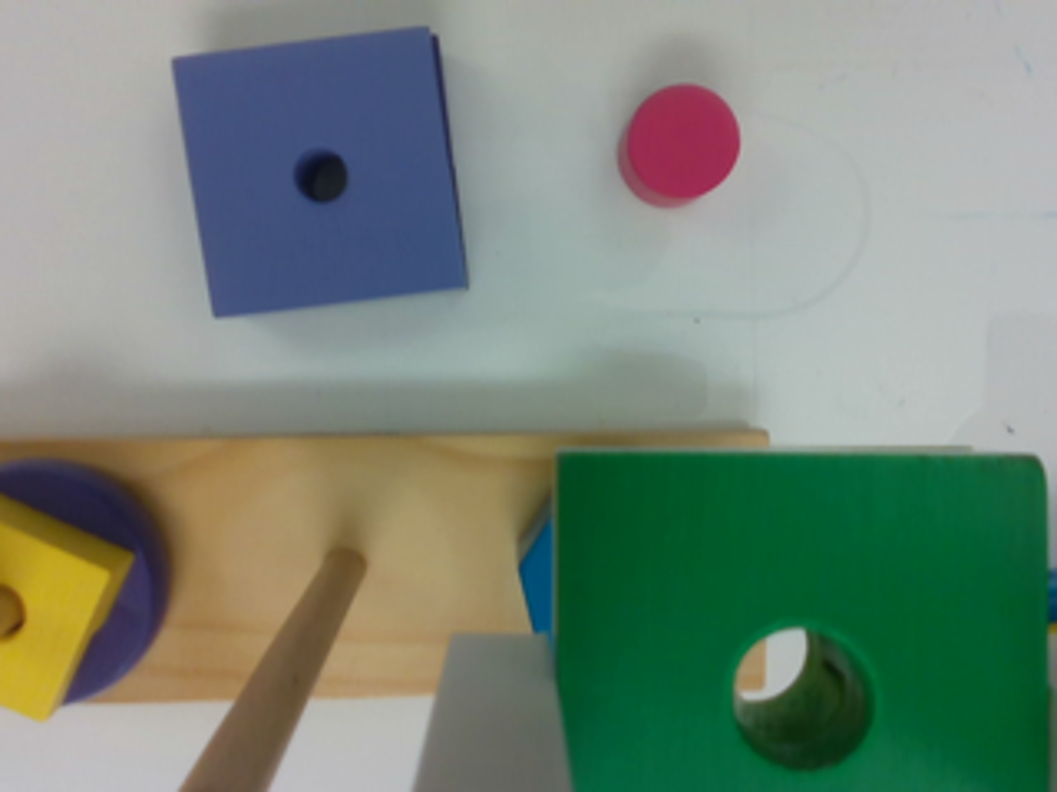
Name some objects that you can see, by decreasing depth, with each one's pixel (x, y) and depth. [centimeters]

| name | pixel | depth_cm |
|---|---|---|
| blue square block | [322, 169] | 33.2 |
| wooden peg board | [437, 523] | 33.1 |
| pink cylinder | [682, 143] | 31.5 |
| purple round block | [87, 499] | 30.9 |
| bright blue block | [536, 572] | 30.3 |
| yellow block | [67, 579] | 29.1 |

